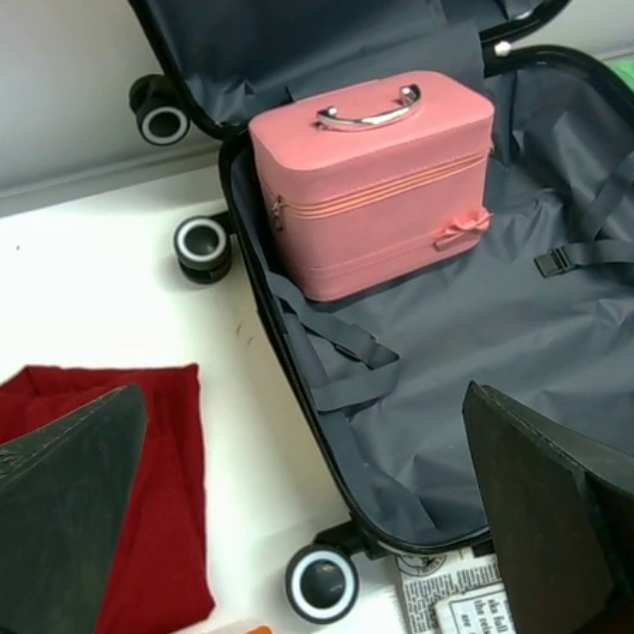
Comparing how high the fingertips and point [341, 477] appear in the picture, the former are higher.
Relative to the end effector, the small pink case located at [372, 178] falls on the right.
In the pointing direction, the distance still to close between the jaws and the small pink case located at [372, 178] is 295 millimetres.
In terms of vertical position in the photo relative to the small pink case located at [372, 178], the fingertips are further down.
